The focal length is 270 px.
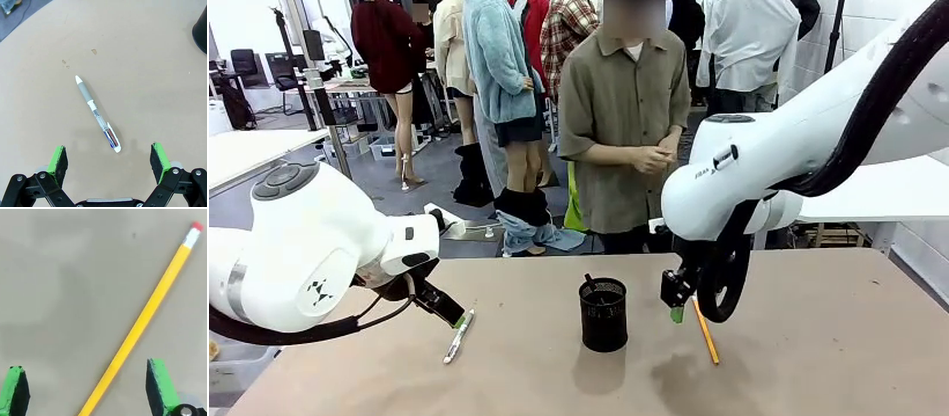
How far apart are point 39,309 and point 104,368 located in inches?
2.51

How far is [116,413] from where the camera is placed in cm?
20.8

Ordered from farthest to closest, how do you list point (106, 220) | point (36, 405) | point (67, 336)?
point (36, 405), point (67, 336), point (106, 220)

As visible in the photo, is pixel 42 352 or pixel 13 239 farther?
pixel 42 352

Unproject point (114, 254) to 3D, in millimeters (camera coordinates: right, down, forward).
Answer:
(7, -36, 164)

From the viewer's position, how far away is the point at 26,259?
16.4cm

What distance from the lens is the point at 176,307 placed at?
17.7 cm

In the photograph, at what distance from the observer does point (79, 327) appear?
0.181 meters

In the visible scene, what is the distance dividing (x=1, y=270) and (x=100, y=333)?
80 mm

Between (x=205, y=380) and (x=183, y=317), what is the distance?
60 millimetres

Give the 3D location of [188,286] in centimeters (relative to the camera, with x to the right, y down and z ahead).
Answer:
(5.7, -1.7, 17.2)

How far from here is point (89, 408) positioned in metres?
0.201

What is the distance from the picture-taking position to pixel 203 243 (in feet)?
0.531

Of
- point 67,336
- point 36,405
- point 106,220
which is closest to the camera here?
point 106,220

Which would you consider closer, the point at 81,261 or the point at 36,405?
the point at 81,261

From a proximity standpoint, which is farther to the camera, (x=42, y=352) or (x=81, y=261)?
(x=42, y=352)

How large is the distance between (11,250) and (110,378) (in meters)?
0.113

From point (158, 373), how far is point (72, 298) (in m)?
0.077

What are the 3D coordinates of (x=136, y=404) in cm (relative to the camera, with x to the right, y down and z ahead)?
(2.8, 7.4, 20.5)

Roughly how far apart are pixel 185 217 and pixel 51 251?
0.087 m

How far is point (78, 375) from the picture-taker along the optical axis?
0.636 ft

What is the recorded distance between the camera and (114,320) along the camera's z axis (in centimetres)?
17.9

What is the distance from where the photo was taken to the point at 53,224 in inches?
6.16
